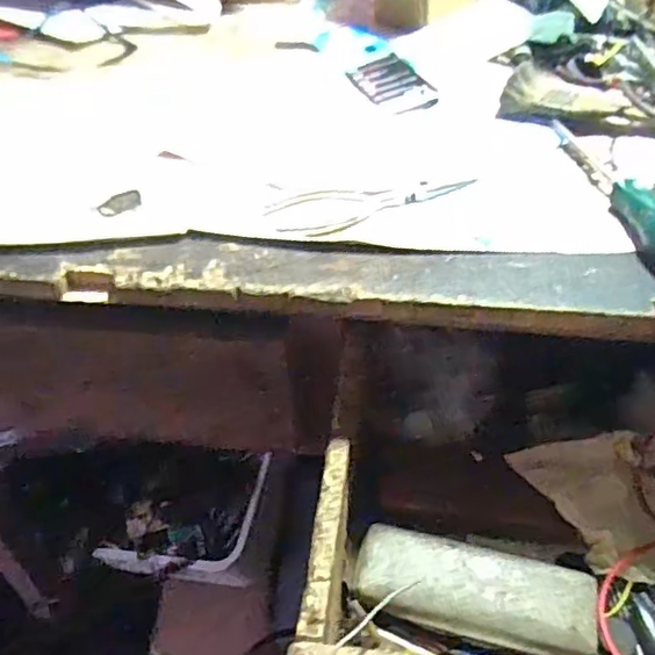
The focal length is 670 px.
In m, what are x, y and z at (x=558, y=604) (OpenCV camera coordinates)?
(0.144, 0.173, 0.419)

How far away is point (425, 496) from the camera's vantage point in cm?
49.4

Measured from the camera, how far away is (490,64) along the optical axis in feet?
1.99

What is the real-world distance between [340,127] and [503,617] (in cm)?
38.1

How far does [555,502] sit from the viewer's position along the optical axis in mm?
459

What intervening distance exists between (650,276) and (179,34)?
1.778 ft

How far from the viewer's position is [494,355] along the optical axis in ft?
1.66

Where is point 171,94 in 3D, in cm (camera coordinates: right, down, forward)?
(-14.2, -21.1, 60.7)

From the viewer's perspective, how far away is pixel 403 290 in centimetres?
40.6

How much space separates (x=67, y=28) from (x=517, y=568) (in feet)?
2.18

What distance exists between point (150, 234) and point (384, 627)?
0.30 meters

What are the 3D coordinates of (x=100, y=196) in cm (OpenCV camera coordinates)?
(-16.9, -9.7, 49.8)

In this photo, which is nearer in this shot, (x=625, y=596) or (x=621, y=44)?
(x=625, y=596)

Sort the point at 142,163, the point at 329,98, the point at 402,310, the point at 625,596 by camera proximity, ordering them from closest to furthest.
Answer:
1. the point at 402,310
2. the point at 625,596
3. the point at 142,163
4. the point at 329,98

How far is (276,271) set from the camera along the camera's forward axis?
0.42 m

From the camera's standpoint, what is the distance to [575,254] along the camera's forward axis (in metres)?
0.43

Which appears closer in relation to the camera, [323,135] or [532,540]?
[532,540]

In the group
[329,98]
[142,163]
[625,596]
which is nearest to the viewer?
[625,596]

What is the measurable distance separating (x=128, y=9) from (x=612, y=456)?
0.68 m

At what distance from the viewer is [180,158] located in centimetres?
53.2

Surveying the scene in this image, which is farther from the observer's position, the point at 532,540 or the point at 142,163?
the point at 142,163

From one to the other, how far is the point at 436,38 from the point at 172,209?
33.0 centimetres

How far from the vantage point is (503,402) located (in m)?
0.50
